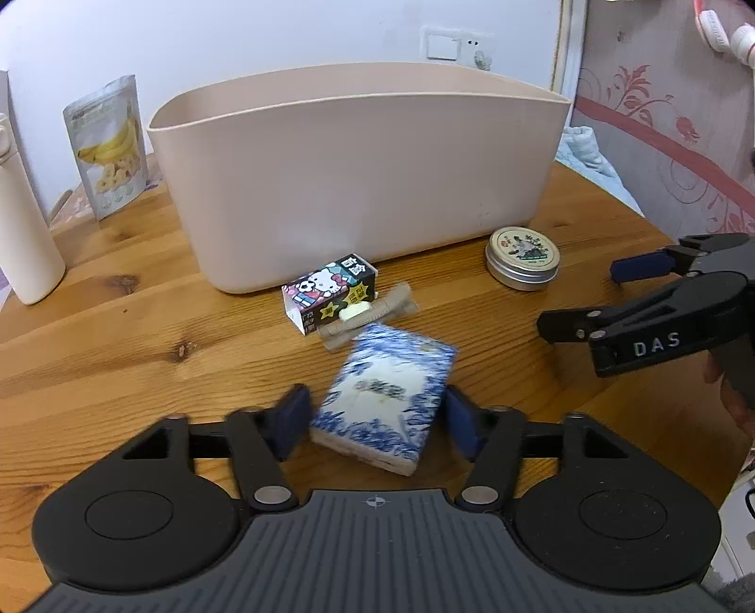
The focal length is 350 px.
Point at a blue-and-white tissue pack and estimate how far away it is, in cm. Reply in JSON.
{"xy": [385, 403], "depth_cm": 13.6}
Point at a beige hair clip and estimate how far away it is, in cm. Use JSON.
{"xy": [373, 314], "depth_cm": 19.6}
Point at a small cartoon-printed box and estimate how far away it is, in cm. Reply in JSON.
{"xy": [331, 293], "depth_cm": 18.8}
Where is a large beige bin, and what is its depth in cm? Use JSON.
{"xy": [359, 189], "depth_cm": 18.2}
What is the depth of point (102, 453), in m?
0.133
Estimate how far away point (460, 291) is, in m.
0.225
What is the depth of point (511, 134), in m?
0.190
